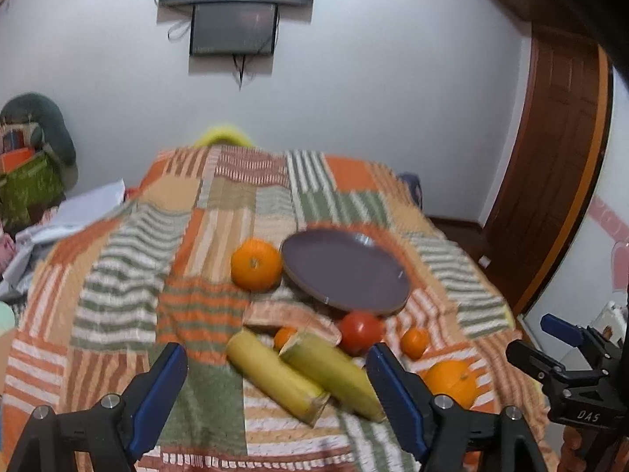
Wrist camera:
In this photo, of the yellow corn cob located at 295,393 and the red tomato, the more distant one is the red tomato.
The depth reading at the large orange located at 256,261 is twelve inches.
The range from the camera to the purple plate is fifteen inches.
